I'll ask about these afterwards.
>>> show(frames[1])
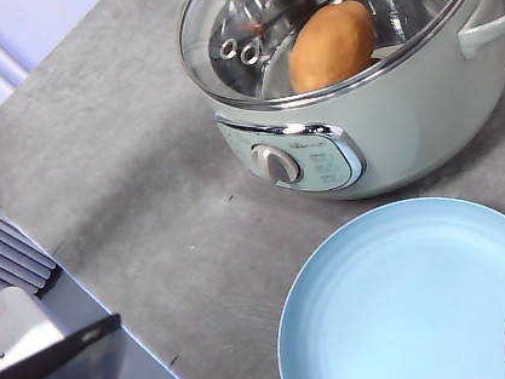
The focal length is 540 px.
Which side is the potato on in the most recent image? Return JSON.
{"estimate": "right"}
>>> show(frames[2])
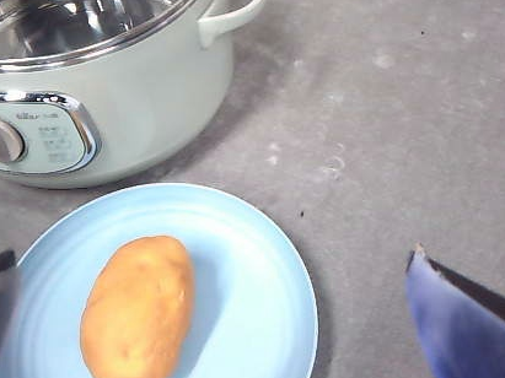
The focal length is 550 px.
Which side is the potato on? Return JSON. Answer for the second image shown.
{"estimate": "left"}
